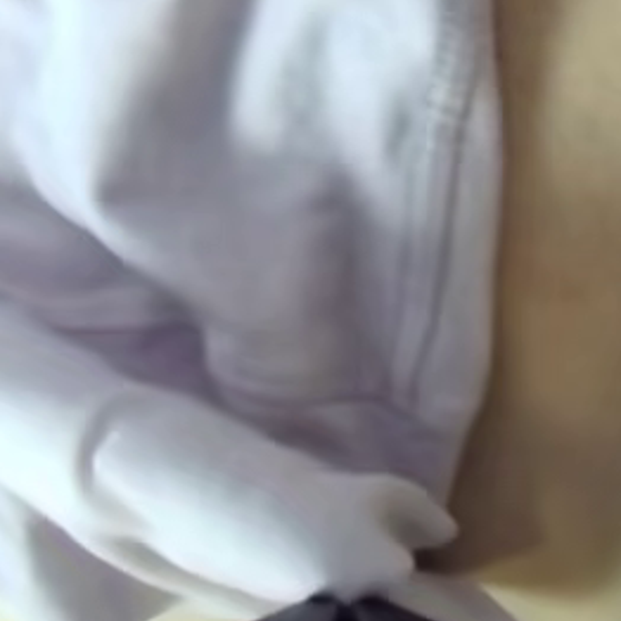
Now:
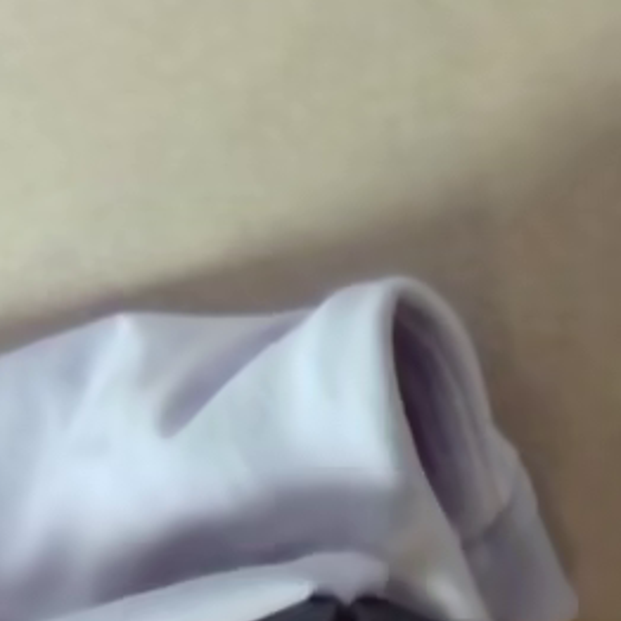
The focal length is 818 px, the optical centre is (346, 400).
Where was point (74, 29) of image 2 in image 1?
out of view
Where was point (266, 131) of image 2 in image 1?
out of view
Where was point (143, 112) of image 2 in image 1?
out of view
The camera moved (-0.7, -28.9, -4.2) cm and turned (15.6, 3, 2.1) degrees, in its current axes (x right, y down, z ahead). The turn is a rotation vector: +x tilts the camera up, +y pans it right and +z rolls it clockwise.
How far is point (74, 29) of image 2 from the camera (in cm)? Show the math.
Match in image 1: out of view, so can't triangulate
Depth by eye ≈ 16.0 cm
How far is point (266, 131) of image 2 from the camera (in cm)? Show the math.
Match in image 1: out of view, so can't triangulate
Depth by eye ≈ 15.4 cm
